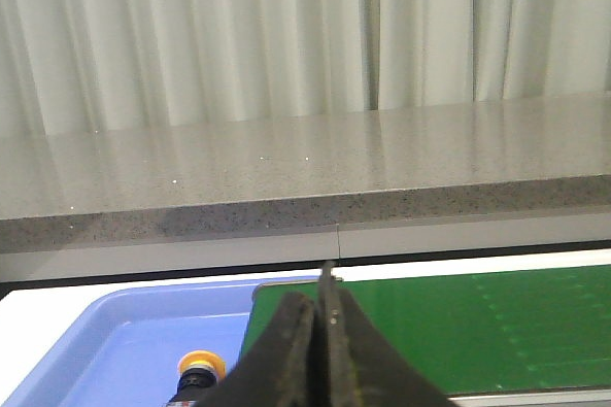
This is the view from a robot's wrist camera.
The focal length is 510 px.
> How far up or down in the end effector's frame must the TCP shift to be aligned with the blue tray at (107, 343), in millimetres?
The up/down offset of the blue tray at (107, 343) from the tool axis, in the gripper's own frame, is 221 mm down.
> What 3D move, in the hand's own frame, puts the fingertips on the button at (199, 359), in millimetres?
89 mm to the left, 183 mm down and 243 mm forward.
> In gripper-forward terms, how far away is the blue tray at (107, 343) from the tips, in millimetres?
Looks like 320 mm.
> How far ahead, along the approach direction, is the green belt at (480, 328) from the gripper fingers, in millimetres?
About 207 mm.
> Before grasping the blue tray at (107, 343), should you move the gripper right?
nope
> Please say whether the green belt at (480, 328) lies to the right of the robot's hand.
yep
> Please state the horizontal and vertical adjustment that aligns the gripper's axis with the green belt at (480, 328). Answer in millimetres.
The gripper should go 119 mm to the right and 132 mm down.
